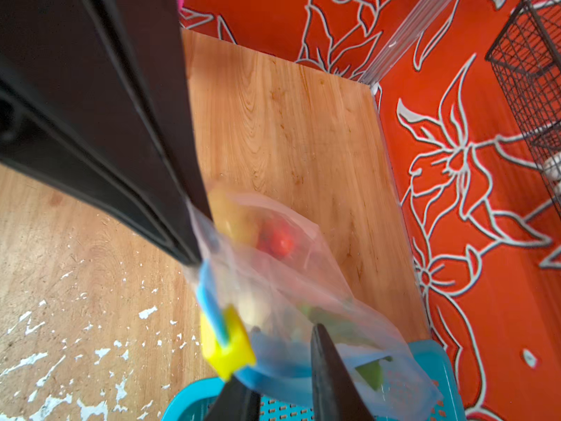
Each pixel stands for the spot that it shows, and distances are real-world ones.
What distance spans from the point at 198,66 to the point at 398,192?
1.665ft

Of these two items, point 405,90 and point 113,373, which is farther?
point 405,90

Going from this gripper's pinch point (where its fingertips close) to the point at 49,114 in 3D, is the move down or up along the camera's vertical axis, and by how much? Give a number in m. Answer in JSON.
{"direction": "up", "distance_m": 0.065}

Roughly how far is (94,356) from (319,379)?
31.9cm

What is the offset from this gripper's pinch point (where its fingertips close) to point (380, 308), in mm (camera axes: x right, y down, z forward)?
(181, 120, 334)

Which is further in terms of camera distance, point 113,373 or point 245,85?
point 245,85

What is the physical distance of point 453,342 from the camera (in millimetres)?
437

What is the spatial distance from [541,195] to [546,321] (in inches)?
6.56

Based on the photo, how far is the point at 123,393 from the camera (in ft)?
0.910

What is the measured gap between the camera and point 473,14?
42.3cm

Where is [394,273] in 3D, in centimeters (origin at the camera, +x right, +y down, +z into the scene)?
(22.7, 11.7, 46.6)

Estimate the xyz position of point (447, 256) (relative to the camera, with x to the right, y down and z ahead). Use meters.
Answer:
(0.328, 0.084, 0.453)

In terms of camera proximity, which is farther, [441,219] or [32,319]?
[441,219]

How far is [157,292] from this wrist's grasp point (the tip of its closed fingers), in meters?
0.279

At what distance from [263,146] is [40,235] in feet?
1.083

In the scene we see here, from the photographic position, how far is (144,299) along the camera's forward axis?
310 millimetres

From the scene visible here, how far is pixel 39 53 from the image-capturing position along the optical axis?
43 millimetres

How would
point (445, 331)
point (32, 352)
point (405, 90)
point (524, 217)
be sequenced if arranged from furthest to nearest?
1. point (405, 90)
2. point (445, 331)
3. point (524, 217)
4. point (32, 352)

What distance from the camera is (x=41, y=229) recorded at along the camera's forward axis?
0.967 ft

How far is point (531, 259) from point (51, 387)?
0.627 m

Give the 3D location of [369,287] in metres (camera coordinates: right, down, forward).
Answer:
(0.166, 0.132, 0.435)

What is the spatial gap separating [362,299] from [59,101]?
453 millimetres

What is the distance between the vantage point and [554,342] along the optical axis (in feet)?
1.039

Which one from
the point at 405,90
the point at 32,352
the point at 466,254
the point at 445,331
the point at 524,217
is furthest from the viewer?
the point at 405,90

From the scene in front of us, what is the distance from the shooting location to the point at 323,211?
0.451 metres

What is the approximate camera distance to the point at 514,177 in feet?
1.187

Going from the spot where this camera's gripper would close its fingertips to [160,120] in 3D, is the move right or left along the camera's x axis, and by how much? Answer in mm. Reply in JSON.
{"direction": "left", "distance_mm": 34}
